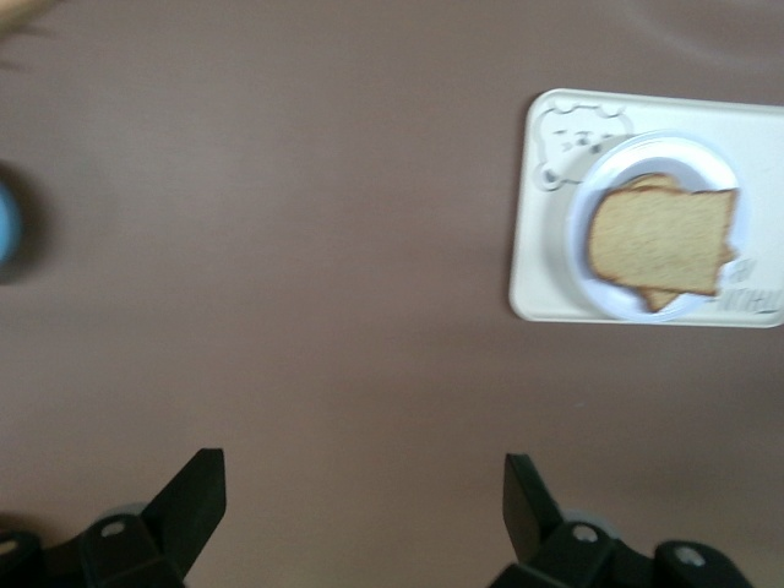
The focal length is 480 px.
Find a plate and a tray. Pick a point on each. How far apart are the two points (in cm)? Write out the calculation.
Plate: at (649, 153), depth: about 55.6 cm
Tray: at (544, 263), depth: about 57.2 cm
Offset in the image plane: about 17.7 cm
Depth offset = 57.2 - 55.6 = 1.6 cm
Total distance = sqrt(offset in the image plane^2 + depth offset^2) = sqrt(17.7^2 + 1.6^2) = 17.8 cm
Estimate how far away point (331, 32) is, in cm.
50.3
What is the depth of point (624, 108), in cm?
54.5
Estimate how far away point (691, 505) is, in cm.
65.3
